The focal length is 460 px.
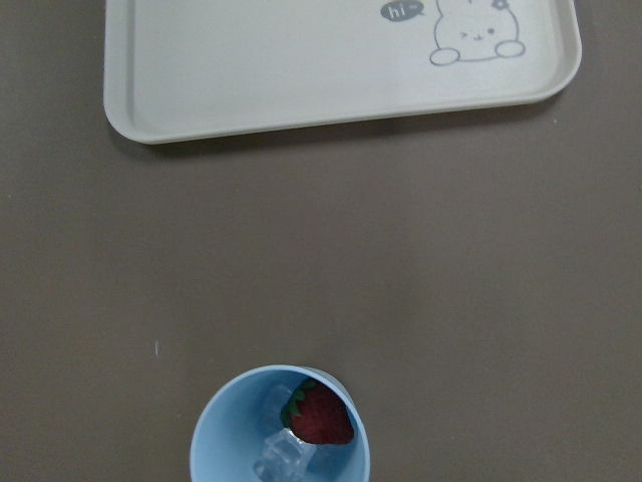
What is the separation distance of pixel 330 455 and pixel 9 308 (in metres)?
0.231

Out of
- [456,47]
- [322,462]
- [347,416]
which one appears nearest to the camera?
[347,416]

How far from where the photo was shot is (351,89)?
0.305m

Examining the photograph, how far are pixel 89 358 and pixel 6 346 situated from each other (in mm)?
60

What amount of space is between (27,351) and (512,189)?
32.6 centimetres

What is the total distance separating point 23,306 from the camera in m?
0.307

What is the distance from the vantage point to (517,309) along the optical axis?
273mm

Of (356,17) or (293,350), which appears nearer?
(293,350)

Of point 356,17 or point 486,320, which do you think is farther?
point 356,17

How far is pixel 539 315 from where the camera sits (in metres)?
0.271

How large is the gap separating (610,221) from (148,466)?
314mm

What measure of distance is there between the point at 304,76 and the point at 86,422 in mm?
262

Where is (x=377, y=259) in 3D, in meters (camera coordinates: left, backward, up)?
(-0.034, -0.287, -0.012)

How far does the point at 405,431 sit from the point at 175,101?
25.8 centimetres

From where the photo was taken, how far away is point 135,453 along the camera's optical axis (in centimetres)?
28.3

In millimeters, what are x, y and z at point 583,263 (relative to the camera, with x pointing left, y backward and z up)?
(-154, -273, -14)

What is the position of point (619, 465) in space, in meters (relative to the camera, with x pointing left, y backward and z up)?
(-0.163, -0.253, -0.124)

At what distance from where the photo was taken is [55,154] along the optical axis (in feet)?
1.062

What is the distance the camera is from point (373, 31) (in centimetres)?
31.1

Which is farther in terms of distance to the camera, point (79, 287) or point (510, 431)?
point (79, 287)

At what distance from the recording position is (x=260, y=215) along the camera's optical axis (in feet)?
0.983

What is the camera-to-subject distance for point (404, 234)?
11.32 inches

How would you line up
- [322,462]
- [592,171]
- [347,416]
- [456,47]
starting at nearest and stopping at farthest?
[347,416]
[322,462]
[592,171]
[456,47]
